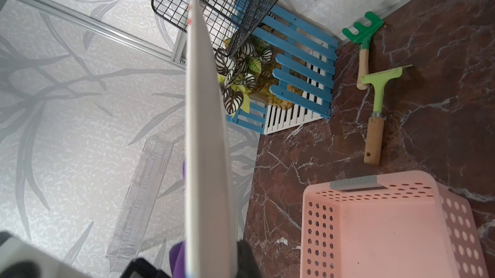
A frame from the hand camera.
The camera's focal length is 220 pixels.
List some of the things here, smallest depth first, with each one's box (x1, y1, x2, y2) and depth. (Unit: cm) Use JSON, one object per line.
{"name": "green hand rake", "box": [342, 11, 384, 90], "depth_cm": 48.5}
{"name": "green leafy plant", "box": [215, 36, 273, 115], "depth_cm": 49.0}
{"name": "blue wooden fence planter", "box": [227, 6, 338, 133], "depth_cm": 62.0}

